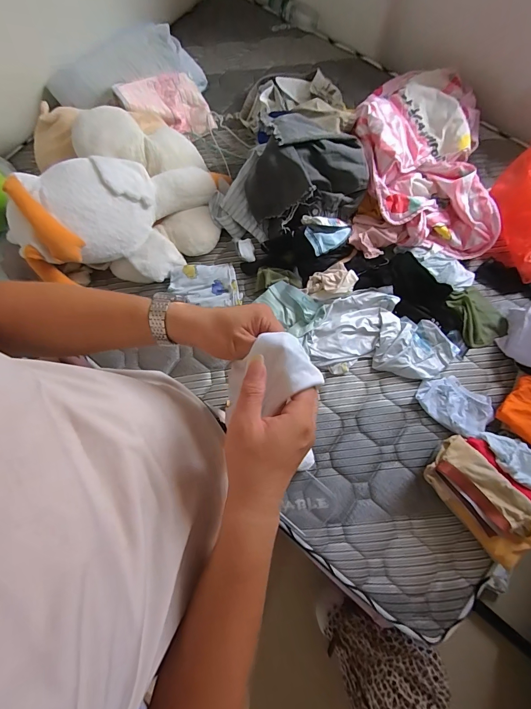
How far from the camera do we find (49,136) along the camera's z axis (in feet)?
3.302

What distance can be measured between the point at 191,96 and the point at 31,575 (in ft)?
4.680

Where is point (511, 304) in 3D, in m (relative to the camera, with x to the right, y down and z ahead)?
(0.723, -0.148, 0.966)

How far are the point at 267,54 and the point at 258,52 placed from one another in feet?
0.129

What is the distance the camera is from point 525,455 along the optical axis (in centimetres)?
79.9

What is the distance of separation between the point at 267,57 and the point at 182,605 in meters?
1.689

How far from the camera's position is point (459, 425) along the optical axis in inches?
33.75

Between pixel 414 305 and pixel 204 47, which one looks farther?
pixel 204 47

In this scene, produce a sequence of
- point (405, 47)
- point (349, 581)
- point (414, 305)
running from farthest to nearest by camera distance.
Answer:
point (405, 47) > point (414, 305) > point (349, 581)

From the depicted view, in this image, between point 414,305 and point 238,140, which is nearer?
point 414,305

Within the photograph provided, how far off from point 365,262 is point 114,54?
117.3cm

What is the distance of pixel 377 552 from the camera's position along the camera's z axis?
0.816m

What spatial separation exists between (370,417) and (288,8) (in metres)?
1.574

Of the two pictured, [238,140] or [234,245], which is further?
[238,140]

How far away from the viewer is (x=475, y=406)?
87.0 cm

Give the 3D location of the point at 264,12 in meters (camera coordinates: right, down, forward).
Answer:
(-0.004, -1.326, 1.276)

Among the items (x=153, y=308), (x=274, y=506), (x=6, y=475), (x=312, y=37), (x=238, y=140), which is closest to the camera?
(x=6, y=475)

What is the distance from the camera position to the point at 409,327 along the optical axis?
0.918 metres

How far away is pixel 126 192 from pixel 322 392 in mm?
772

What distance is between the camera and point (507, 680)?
1.266m

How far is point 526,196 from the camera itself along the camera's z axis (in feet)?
2.984

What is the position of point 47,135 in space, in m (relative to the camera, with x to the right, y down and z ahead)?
(-0.669, -0.673, 1.008)

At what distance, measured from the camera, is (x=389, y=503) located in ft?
2.724
